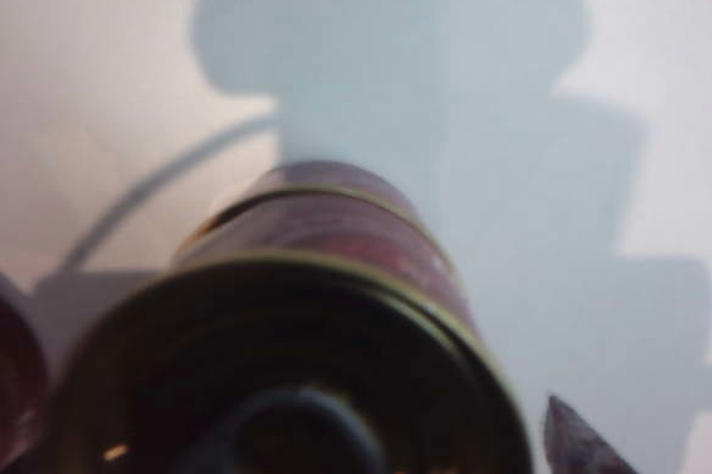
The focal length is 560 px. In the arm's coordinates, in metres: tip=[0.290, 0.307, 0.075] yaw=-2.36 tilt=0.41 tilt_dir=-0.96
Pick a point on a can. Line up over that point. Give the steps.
Can: pixel (304, 325)
Going straight down, the gripper lands at: (331, 320)
Gap right in the image ≈ -0.002 m
Gap up in the image ≈ 0.027 m
Image right, in the arm's axes = (cos(yaw), sin(yaw)) = (cos(-2.36), sin(-2.36)) = (-0.710, -0.704)
Image up, in the arm's axes = (-sin(yaw), cos(yaw)) = (0.704, -0.710)
Move = gap right · image right + gap up · image up = -0.002 · (-0.710, -0.704) + 0.027 · (0.704, -0.710) = (0.020, -0.018) m
New position = tip + move = (0.290, 0.307) + (0.020, -0.018) = (0.310, 0.289) m
Distance to move = √(0.020² + (-0.018)²) = 0.027 m
Lined up to begin with (within 0.02 m)? 0.027 ≥ 0.02, so no
